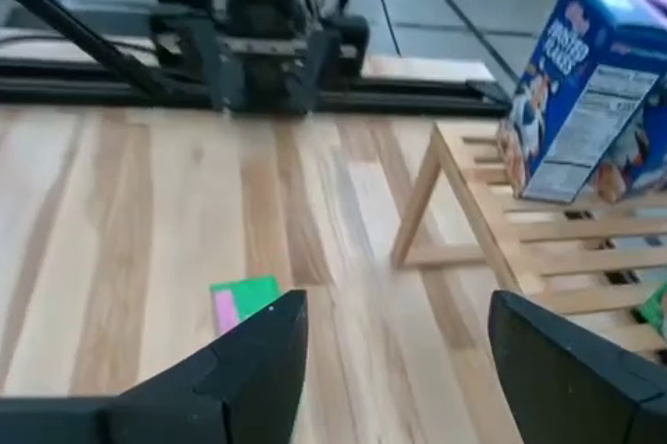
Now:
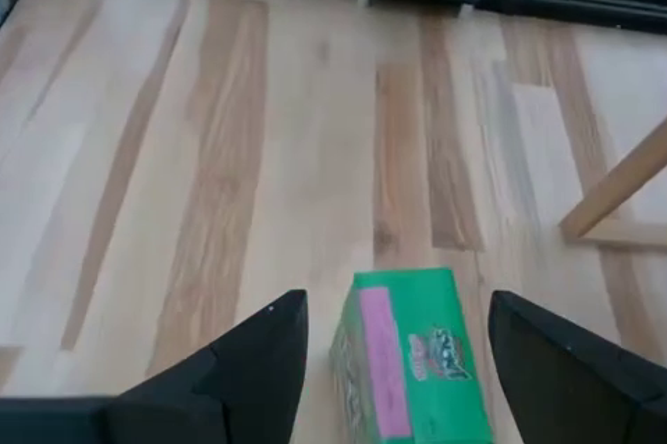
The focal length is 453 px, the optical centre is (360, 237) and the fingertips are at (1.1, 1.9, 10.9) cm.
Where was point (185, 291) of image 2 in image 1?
[94, 347]
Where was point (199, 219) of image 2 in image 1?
[103, 291]
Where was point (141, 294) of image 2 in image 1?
[56, 355]
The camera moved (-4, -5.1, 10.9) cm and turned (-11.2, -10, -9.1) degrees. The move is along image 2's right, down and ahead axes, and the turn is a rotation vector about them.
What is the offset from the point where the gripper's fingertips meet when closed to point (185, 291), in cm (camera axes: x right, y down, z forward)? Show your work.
Match in image 1: (94, 347)
Lens distortion: small
Without the rotation = (94, 347) rotated by (11.2, 10, 9.1) degrees = (189, 218)
Shift in y = 218 - 291 = -73 px
Pixels from centre = 218 - 237 = -19 px
Depth = (focal length * move down - pixels from centre * move ahead) / shift = (453 * (-5.1) - (-19) * 10.9) / (-73) = (-2310.3 - (-207.1)) / (-73) = -2103.2 / (-73) = 28.8 cm
Right of the camera = (x - centre x) * depth / focal length = (185 - 360) * 28.8 / 453 = -11.1 cm
Down from the camera = (y - centre y) * depth / focal length = (291 - 237) * 28.8 / 453 = 3.4 cm
From the fingertips = (right, down, depth) - fingertips = (-11.1, 3.4, 28.8) - (1.1, 1.9, 10.9) = (-12.2, 1.5, 17.9) cm
Between the fingers? no
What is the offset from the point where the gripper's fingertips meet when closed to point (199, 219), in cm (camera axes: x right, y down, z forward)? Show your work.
Match in image 1: (103, 291)
Lens distortion: small
Without the rotation = (103, 291) rotated by (11.2, 10, 9.1) degrees = (200, 169)
Shift in y = 169 - 219 = -50 px
Pixels from centre = 169 - 237 = -68 px
Depth = (focal length * move down - pixels from centre * move ahead) / shift = (453 * (-5.1) - (-68) * 10.9) / (-50) = (-2310.3 - (-741.2)) / (-50) = -1569.1 / (-50) = 31.4 cm
Right of the camera = (x - centre x) * depth / focal length = (199 - 360) * 31.4 / 453 = -11.2 cm
Down from the camera = (y - centre y) * depth / focal length = (219 - 237) * 31.4 / 453 = -1.2 cm
From the fingertips = (right, down, depth) - fingertips = (-11.2, -1.2, 31.4) - (1.1, 1.9, 10.9) = (-12.3, -3.1, 20.5) cm
Between the fingers? no
